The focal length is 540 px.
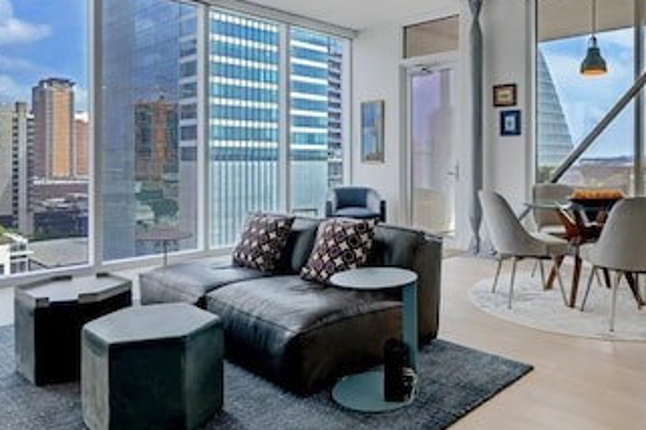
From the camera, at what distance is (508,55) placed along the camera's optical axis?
561cm

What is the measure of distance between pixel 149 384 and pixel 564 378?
1904 mm

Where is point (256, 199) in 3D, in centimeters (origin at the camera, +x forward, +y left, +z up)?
(685, 75, 21)

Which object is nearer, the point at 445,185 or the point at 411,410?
the point at 411,410

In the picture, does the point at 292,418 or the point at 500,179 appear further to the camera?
the point at 500,179

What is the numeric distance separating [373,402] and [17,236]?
4.02 metres

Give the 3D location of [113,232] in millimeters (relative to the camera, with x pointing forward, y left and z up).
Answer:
(5716, 1981, -132)

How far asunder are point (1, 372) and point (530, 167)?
15.5ft

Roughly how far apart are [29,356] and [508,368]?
240cm

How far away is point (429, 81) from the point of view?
6.80 m

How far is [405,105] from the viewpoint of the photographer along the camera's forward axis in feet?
22.9

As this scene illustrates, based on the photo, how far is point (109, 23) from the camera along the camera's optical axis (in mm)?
5527

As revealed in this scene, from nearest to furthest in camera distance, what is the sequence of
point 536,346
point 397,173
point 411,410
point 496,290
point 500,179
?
point 411,410 < point 536,346 < point 496,290 < point 500,179 < point 397,173

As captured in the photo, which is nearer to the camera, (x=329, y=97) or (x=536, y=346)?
(x=536, y=346)

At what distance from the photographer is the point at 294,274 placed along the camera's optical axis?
3.58 metres

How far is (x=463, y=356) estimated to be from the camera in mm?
2982

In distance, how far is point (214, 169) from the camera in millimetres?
6370

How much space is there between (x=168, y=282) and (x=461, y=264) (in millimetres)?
3049

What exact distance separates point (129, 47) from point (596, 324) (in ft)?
16.4

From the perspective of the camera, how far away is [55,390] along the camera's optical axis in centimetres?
289

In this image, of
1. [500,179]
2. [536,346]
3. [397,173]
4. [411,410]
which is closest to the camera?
[411,410]

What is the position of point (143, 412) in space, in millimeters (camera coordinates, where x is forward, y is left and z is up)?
(2287, 655, -745)

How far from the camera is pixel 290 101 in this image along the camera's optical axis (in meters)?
6.97
